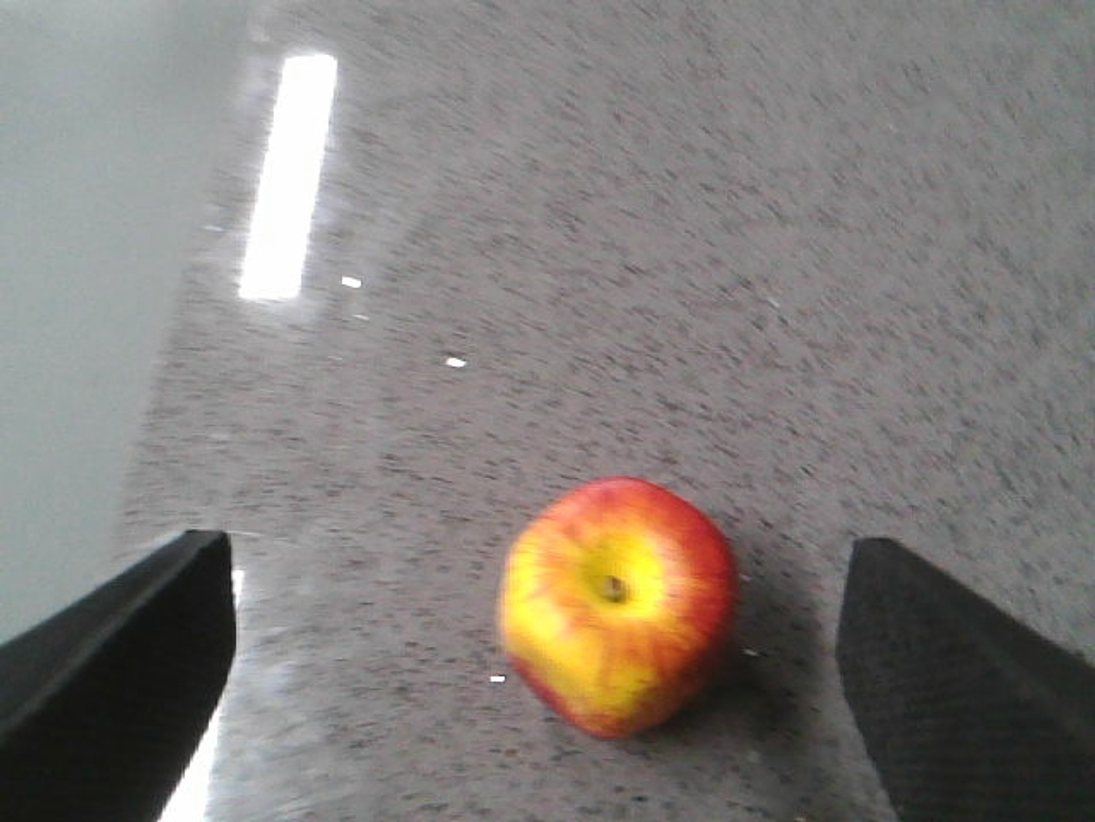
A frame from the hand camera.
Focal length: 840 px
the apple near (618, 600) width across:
2.7 inches
